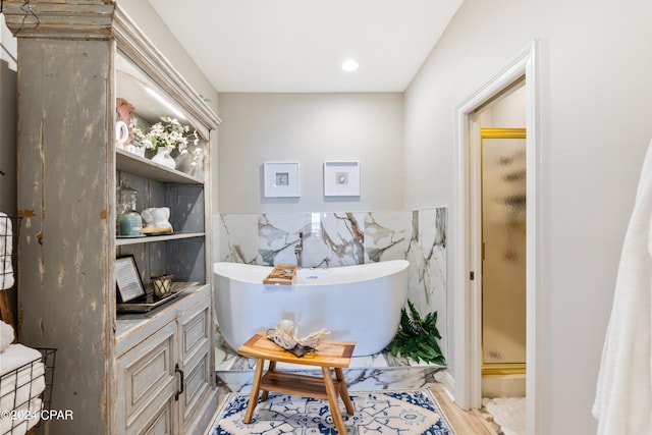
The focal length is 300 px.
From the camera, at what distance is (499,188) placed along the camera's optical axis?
2209 mm

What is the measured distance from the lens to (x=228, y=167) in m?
3.29

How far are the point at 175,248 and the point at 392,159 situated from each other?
93.6 inches

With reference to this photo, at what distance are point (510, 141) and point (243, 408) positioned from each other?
8.76 feet

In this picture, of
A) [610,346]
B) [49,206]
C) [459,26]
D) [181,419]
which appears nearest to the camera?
[610,346]

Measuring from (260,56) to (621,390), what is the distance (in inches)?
113

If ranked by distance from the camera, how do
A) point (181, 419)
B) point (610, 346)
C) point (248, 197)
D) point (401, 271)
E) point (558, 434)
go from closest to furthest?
point (610, 346) < point (558, 434) < point (181, 419) < point (401, 271) < point (248, 197)

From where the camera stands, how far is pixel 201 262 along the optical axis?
201 centimetres

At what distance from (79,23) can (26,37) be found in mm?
193

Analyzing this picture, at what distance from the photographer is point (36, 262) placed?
997 mm

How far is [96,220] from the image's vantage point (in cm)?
101

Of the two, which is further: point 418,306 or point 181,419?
point 418,306

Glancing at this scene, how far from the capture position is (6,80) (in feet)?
3.37

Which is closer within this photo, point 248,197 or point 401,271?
point 401,271

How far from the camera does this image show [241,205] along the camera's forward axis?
3.29 m

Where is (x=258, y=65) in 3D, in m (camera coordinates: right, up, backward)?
(-0.62, 1.38, -2.71)

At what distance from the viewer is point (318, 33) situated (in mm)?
2230

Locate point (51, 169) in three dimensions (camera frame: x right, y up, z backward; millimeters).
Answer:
(-926, 161, -1005)

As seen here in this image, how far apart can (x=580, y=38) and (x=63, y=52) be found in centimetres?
182

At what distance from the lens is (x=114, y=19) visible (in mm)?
983

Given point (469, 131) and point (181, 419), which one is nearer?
point (181, 419)

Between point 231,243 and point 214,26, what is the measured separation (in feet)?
6.58

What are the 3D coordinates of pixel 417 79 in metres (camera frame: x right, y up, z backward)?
(0.88, 1.32, -2.86)
